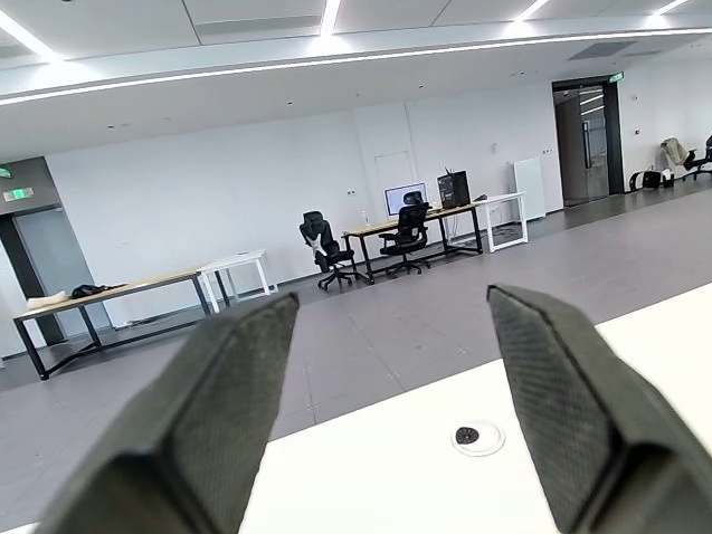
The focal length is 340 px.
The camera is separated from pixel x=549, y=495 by 7 centimetres.
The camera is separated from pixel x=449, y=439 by 37 centimetres.
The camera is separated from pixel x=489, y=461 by 33 centimetres.
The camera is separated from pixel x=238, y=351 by 7 centimetres.
